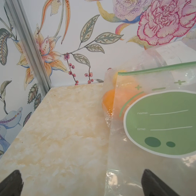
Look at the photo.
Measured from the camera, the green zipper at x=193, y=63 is 0.201 m away.
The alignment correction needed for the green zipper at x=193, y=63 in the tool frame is 0.182 m to the right and 0.056 m up.
